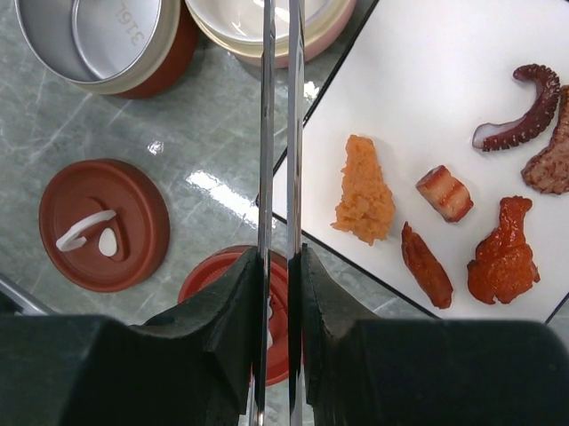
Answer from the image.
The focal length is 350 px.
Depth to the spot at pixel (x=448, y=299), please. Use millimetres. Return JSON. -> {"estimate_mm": 237}
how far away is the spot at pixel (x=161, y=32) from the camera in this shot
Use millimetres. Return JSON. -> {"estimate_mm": 224}
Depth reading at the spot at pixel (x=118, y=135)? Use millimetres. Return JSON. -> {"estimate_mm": 296}
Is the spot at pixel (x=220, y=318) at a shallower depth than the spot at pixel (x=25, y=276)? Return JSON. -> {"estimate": true}
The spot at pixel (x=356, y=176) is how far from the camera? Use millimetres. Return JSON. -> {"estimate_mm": 232}
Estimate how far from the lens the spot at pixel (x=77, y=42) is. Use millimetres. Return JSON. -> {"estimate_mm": 277}
